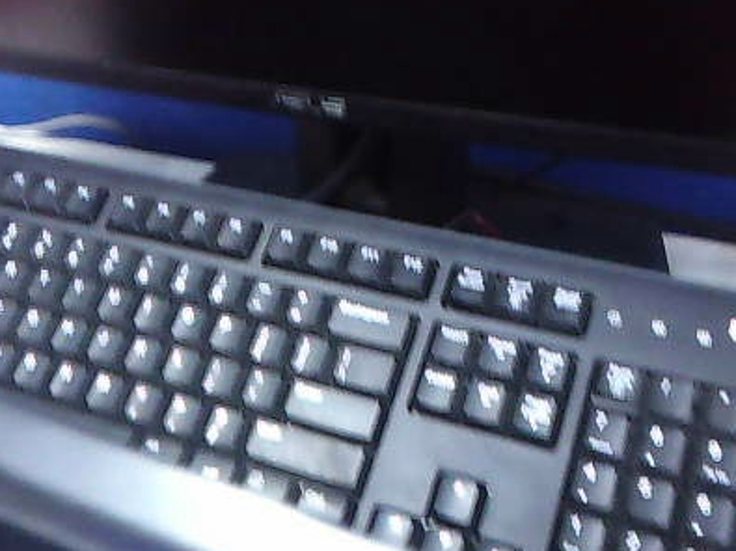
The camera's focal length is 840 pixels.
Am I right that pixel (593, 99) is closer to the camera than pixel (252, 291), or not?
yes
What distance separates the black Logitech keyboard at (351, 363) from the camera? Report lengths in millimeters. Tell me briefly.
Maybe 328 mm.
Pixel (334, 233): how much farther than pixel (472, 49)? Report lengths in millimeters. Tell me briefly.
96 mm, approximately.
Which one is more in the foreground, pixel (306, 134) or pixel (453, 477)? Answer in a sentence.
Pixel (453, 477) is in front.
What distance is pixel (369, 527) from the camera at? Report lengths in millimeters. Answer in a sentence.
I'd estimate 301 mm.
